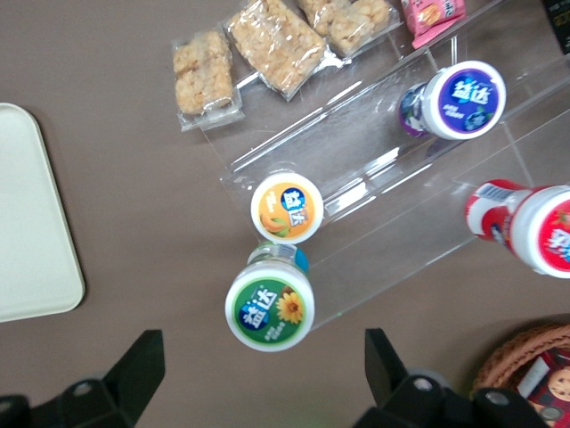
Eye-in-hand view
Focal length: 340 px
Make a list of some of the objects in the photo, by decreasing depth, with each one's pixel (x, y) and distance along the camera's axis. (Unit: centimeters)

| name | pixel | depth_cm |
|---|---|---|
| white plastic tray | [40, 273] | 44.3 |
| clear plastic tray | [394, 201] | 42.7 |
| brown wicker basket | [508, 364] | 40.9 |
| blue-lidded white bottle | [464, 100] | 24.3 |
| green-lidded white bottle | [270, 305] | 21.0 |
| red and white bottle | [533, 224] | 20.0 |

